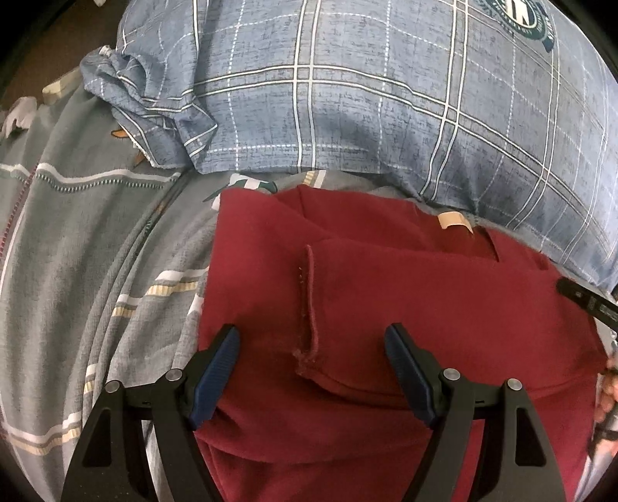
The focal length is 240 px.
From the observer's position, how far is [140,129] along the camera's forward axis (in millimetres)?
208

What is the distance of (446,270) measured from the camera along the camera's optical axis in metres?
0.153

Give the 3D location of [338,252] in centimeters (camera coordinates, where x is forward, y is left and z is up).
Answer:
(14.7, -1.7, 0.4)

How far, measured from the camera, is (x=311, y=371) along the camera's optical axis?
4.46 inches

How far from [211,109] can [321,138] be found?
0.487 ft

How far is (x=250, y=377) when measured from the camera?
4.39 inches

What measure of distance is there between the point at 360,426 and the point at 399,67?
12.49 inches

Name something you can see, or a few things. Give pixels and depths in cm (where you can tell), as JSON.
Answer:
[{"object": "large blue plaid pillow", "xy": [386, 96], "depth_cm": 20.6}, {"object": "sleeve hem", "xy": [309, 304], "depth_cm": 12.9}, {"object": "dark red garment", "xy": [405, 301], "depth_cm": 13.9}, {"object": "tan neck label", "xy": [455, 221]}, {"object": "grey patterned bedsheet", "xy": [77, 250]}]

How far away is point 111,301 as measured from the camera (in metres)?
0.146

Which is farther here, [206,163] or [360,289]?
[206,163]

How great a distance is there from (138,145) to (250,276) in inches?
9.41

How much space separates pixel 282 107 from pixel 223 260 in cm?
19.5

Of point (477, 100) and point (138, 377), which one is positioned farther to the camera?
point (477, 100)

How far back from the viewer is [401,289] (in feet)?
0.468

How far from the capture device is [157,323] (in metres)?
0.143

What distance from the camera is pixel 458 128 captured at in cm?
20.3

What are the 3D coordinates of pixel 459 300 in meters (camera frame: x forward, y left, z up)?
(0.143, -0.104, -0.029)

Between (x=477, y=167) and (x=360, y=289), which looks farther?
(x=477, y=167)
